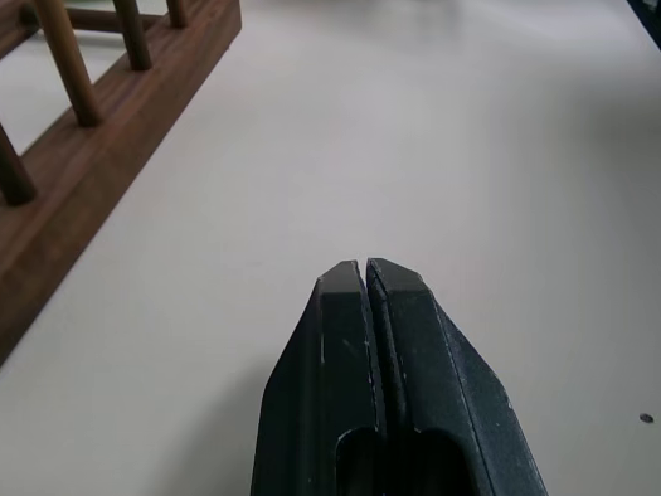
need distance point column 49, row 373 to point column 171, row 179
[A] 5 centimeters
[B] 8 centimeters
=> [B] 8 centimeters
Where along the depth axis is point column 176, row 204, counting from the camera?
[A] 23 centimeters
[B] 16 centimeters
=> [B] 16 centimeters
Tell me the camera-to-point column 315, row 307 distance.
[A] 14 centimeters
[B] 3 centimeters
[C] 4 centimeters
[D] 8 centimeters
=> [D] 8 centimeters
